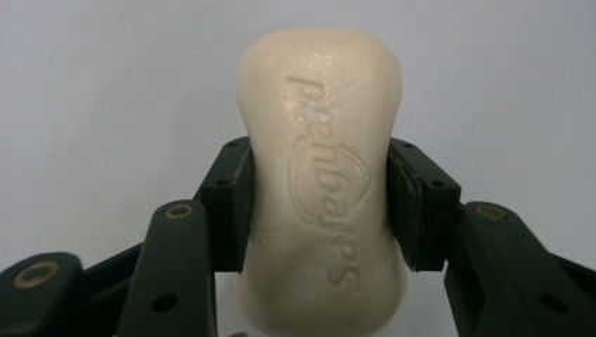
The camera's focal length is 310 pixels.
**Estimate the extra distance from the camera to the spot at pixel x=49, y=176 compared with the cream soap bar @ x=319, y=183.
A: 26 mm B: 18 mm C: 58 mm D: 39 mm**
D

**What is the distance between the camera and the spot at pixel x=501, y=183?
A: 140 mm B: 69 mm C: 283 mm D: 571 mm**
A

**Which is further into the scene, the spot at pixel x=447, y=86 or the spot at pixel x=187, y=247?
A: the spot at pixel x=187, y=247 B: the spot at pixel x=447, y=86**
B

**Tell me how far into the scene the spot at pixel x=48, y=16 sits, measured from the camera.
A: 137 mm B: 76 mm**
A

